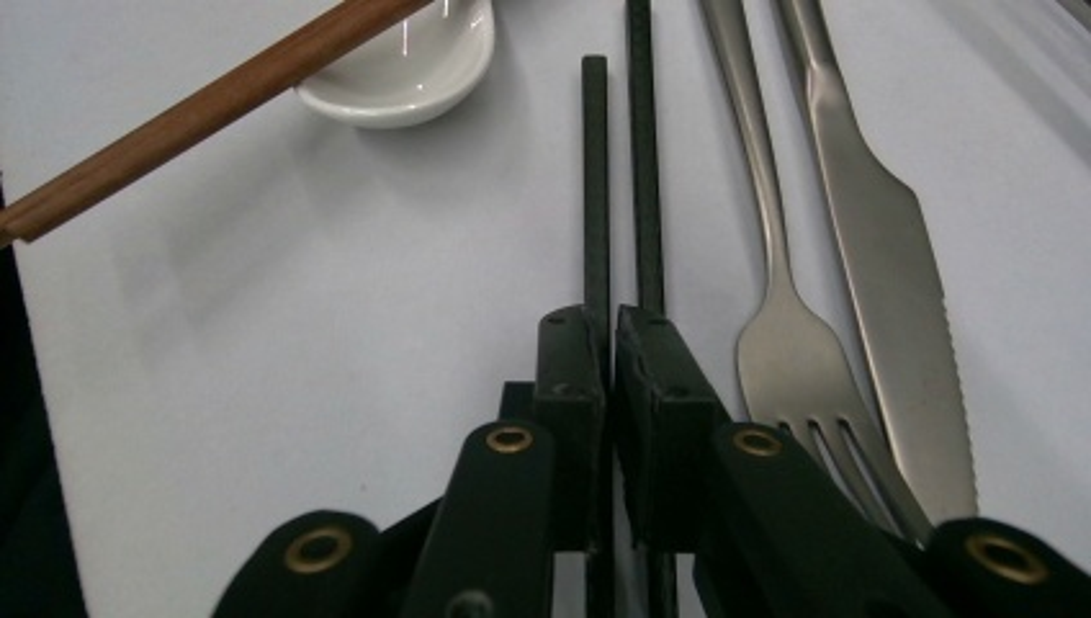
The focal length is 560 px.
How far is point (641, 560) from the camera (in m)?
0.09
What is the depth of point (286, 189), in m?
0.13
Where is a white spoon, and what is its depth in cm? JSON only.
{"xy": [415, 70], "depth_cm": 12.6}
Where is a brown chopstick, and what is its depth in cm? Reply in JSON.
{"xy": [214, 96], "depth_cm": 10.7}
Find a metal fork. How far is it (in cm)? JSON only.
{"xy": [801, 392], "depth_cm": 10.9}
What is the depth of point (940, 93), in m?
0.14
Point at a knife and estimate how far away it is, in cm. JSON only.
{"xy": [891, 274], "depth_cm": 11.6}
